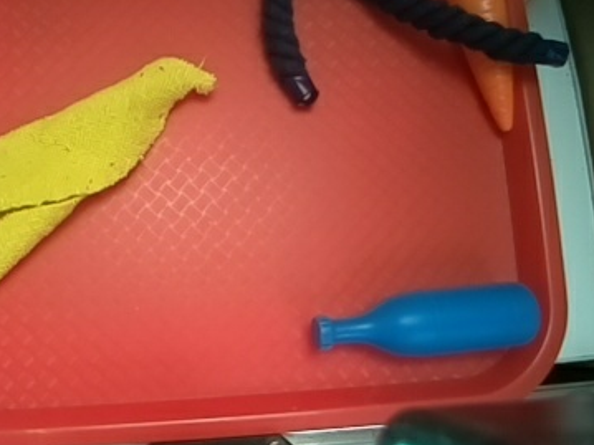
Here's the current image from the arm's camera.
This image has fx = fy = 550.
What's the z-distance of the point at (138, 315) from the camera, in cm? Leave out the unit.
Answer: 27
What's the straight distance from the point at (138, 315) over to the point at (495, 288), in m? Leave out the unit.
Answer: 0.18
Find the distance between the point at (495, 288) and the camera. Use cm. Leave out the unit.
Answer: 30
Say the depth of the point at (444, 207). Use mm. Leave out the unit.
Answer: 319
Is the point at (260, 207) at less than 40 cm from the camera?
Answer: yes
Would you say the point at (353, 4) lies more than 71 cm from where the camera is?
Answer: no
